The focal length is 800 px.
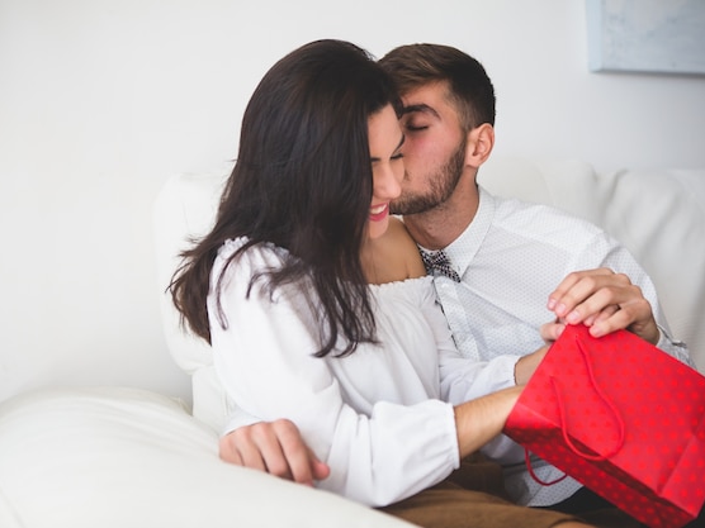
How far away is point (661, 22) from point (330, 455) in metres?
1.76

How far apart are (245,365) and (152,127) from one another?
76 centimetres

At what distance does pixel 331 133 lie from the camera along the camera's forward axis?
98cm

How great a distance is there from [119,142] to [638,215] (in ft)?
3.61

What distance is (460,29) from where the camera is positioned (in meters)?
1.93

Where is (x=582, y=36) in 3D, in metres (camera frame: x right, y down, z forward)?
(0.61, -0.60, 2.13)

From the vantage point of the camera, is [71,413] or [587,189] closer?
[71,413]

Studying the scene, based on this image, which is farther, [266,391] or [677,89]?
[677,89]

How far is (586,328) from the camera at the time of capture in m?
1.05

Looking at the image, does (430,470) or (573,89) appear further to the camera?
(573,89)

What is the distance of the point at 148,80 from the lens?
5.10ft

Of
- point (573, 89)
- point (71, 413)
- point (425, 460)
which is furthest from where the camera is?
point (573, 89)

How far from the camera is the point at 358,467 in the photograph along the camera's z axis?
3.01 ft

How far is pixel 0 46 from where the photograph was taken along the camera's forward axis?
1426 millimetres

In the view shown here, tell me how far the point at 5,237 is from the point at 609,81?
5.14ft

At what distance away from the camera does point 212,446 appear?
103 cm

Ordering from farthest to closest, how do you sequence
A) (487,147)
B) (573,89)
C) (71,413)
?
1. (573,89)
2. (487,147)
3. (71,413)

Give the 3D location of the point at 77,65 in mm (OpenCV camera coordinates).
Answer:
(-508, -368, 1489)

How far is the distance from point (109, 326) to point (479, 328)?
704mm

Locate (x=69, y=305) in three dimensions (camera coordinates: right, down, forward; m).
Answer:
(-0.53, 0.08, 1.51)

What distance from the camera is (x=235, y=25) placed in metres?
1.64

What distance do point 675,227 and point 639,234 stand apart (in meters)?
0.10

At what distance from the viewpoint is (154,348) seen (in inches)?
62.7
